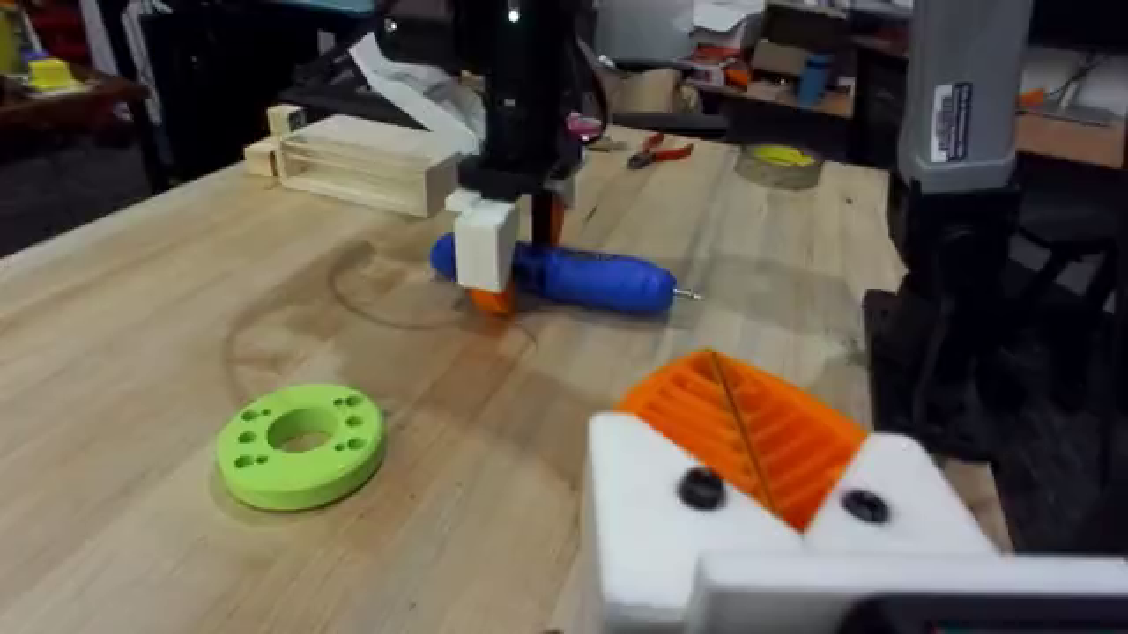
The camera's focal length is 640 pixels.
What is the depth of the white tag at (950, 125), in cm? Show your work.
Actual span ≈ 4.4 cm
Endpoints: (947, 162), (954, 83)
Span in pixels = √((954 - 947)² + (162 - 83)²) = 79 px
Distance from the camera = focal length · actual span / span in pixels = 640 · 4.4 / 79 = 35.6 cm
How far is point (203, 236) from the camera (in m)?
0.595
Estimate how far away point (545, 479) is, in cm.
37.3
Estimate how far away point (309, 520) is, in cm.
33.8
